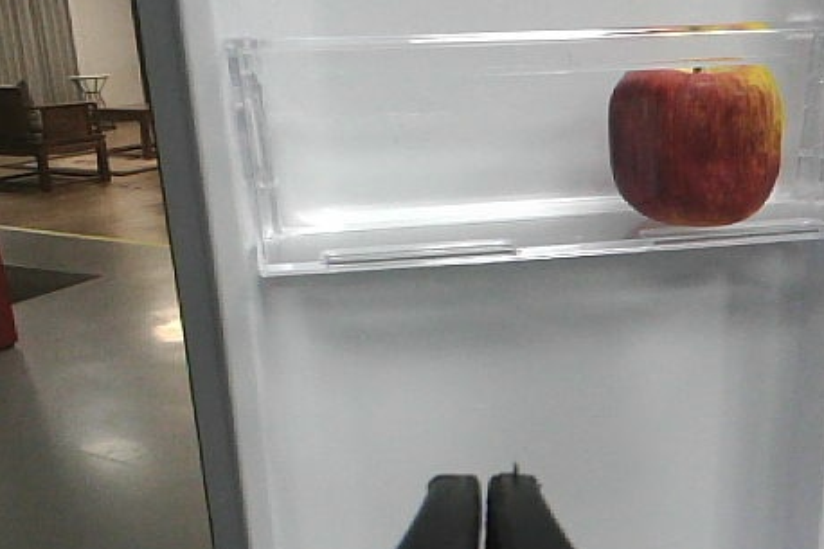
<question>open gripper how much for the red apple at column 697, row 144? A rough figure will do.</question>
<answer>Around 7 cm</answer>
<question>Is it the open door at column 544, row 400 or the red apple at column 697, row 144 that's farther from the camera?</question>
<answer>The open door</answer>
